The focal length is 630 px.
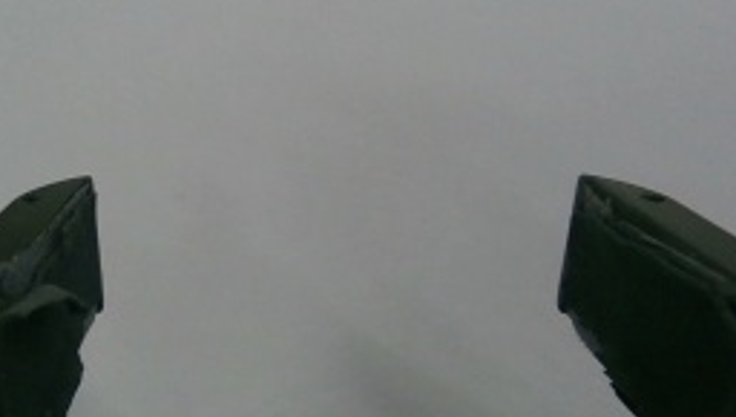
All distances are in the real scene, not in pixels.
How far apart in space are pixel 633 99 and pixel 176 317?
0.146 m

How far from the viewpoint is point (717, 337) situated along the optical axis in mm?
74

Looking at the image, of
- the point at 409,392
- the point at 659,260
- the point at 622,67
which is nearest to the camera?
the point at 659,260

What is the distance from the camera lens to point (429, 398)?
15.0cm

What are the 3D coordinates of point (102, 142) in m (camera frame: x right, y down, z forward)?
(-0.085, -0.021, 0.190)

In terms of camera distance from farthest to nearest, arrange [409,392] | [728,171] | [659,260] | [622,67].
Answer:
[622,67] > [728,171] > [409,392] > [659,260]

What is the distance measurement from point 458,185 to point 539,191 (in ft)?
0.070

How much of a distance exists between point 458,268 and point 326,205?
40 millimetres

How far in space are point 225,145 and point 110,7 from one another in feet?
0.282

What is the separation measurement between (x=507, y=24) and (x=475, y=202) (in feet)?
0.237

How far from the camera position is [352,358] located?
6.09 inches

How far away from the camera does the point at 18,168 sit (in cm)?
18.4

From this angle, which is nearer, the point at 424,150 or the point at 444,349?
the point at 444,349

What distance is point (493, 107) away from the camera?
196 millimetres

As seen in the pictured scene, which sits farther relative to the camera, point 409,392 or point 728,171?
point 728,171

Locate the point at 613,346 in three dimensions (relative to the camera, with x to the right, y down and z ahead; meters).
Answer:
(0.033, 0.019, 0.091)

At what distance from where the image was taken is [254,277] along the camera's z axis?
0.166m

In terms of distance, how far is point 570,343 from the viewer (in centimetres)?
15.8

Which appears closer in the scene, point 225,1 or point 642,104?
point 642,104

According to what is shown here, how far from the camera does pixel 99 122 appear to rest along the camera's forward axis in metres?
0.194

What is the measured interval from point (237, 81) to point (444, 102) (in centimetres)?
6.7

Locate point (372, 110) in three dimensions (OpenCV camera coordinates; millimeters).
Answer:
(1, -30, 196)

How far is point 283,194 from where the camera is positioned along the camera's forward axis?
0.588ft
